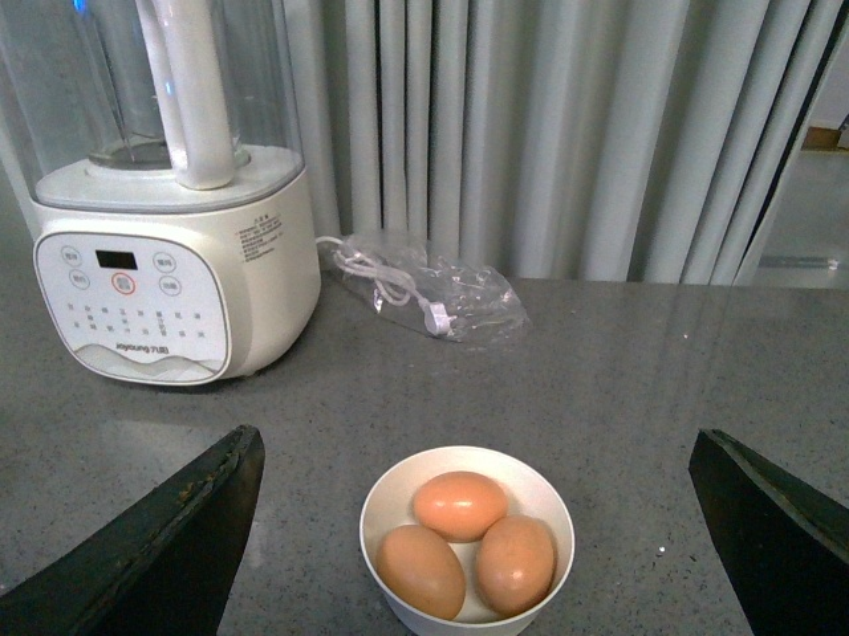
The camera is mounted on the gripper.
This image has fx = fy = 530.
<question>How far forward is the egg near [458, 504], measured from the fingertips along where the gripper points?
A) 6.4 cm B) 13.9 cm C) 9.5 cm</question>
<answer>B</answer>
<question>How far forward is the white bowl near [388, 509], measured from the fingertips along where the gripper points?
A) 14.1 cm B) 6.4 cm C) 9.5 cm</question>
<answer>A</answer>
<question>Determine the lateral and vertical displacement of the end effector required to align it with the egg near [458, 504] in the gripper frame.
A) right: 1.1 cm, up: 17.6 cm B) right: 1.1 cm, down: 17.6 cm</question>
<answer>B</answer>
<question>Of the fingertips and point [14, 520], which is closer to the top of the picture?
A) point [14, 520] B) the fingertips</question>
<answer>B</answer>
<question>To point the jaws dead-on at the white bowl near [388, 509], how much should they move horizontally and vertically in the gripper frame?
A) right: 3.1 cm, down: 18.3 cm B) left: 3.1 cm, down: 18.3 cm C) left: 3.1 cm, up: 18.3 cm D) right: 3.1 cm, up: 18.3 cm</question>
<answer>B</answer>
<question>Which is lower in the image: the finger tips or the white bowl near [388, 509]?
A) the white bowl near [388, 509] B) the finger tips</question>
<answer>A</answer>
